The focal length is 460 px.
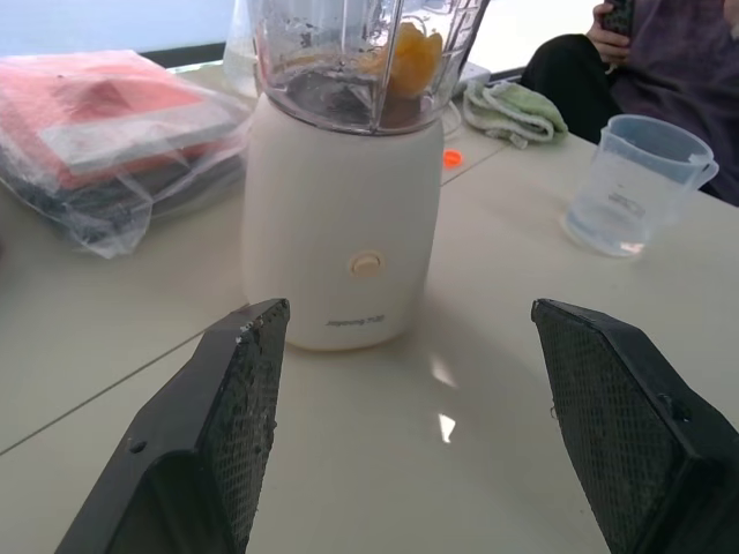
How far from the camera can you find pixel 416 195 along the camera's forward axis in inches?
10.23

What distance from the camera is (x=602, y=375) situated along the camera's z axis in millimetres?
75

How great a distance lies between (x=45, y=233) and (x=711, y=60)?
1097 mm

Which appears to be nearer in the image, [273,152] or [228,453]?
[228,453]

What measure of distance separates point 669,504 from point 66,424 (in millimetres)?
296

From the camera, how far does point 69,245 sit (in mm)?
355

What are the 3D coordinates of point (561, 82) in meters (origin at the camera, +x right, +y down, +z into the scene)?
(0.342, -0.342, 0.790)

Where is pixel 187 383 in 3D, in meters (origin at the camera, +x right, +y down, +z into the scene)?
(-0.026, 0.016, 0.067)

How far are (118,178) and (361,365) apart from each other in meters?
0.229

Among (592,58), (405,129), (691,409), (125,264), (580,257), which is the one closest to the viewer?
(691,409)

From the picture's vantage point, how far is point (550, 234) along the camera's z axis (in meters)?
0.486

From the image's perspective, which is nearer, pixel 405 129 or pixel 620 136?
pixel 405 129

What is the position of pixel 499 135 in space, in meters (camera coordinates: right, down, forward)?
(0.183, -0.196, 0.624)

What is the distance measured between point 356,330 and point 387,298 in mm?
31

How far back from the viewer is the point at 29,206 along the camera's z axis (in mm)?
382

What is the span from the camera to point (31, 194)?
0.351 meters

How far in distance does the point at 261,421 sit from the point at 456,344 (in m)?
0.281

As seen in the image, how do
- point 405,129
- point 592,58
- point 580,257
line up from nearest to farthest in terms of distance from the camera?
point 405,129 < point 580,257 < point 592,58

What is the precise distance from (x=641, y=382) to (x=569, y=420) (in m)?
0.024

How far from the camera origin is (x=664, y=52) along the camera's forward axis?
889 millimetres

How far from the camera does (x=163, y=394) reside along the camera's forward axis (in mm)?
66

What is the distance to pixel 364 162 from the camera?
0.238 m

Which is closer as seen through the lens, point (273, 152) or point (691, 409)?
point (691, 409)
